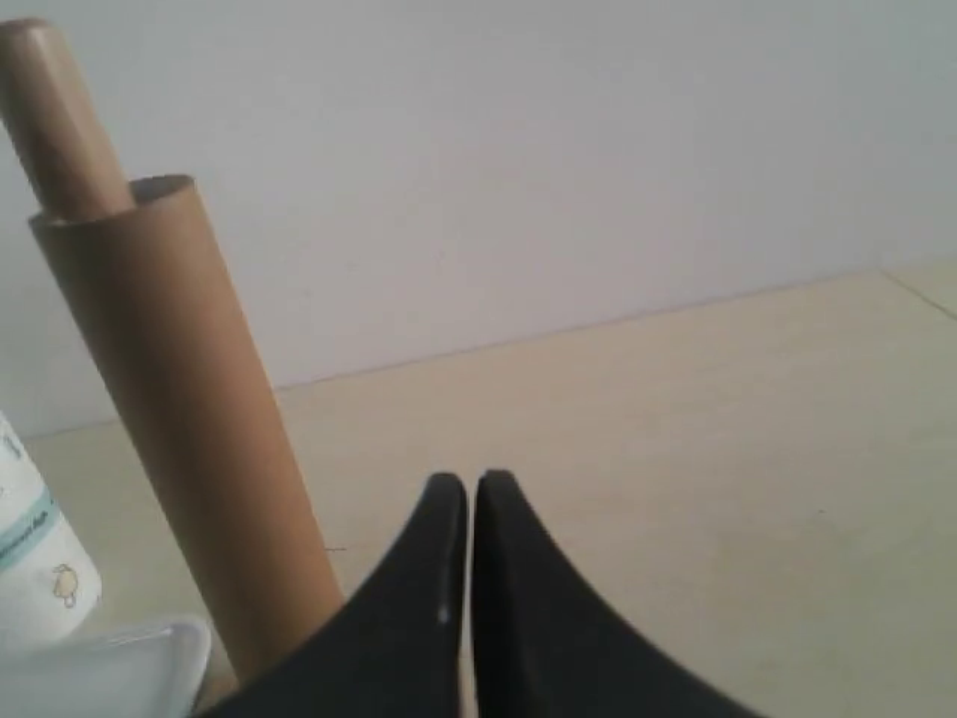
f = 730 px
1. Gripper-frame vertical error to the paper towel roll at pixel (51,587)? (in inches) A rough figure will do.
down: 9 in
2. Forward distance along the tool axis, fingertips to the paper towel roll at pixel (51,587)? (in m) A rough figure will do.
approx. 0.26 m
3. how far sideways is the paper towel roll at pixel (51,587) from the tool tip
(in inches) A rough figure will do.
left: 10 in
